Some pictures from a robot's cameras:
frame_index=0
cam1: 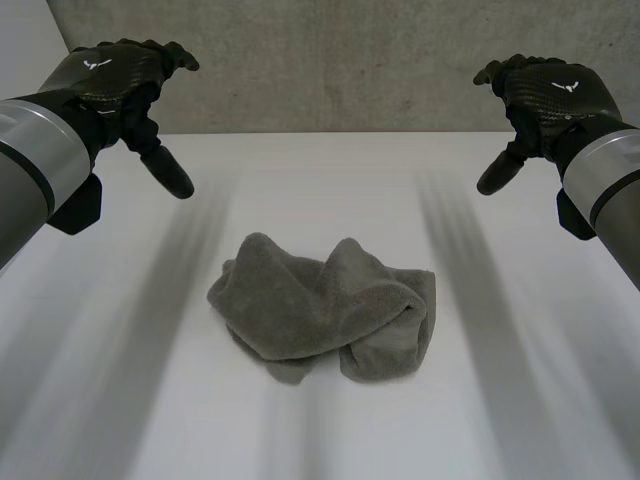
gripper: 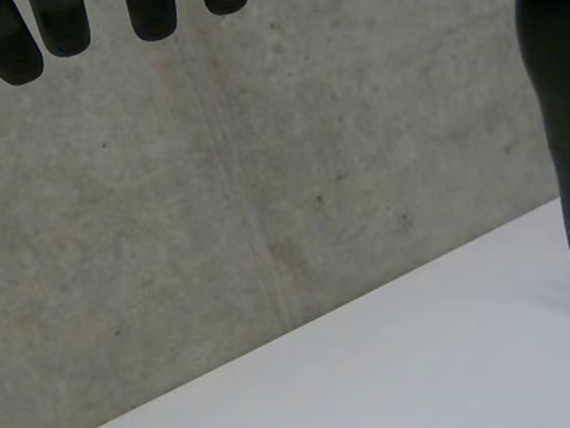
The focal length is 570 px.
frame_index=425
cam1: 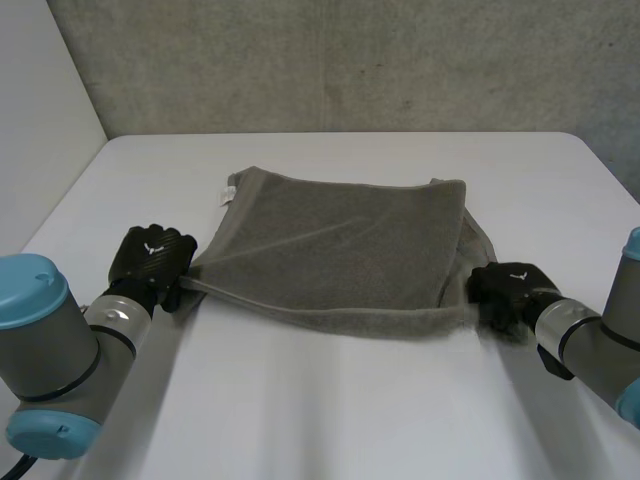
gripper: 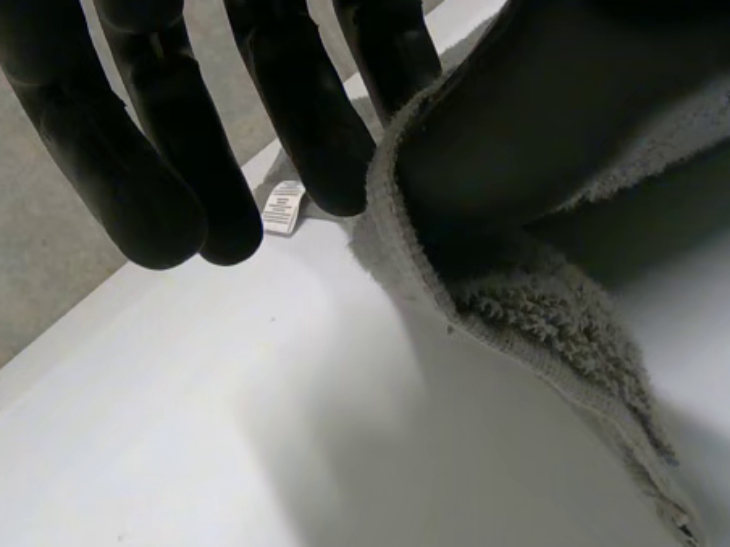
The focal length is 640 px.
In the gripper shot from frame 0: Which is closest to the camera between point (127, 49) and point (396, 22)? Point (127, 49).
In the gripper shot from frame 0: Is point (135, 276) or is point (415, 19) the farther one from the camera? Point (415, 19).
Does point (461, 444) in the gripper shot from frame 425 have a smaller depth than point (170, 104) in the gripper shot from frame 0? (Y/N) Y.
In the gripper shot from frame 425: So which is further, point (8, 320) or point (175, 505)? Point (8, 320).
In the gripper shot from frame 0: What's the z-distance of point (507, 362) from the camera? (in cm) 58.4 cm.
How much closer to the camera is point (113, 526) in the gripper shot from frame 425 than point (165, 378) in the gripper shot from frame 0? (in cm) 45.8 cm.
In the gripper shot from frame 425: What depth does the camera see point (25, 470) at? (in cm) 35.4 cm.
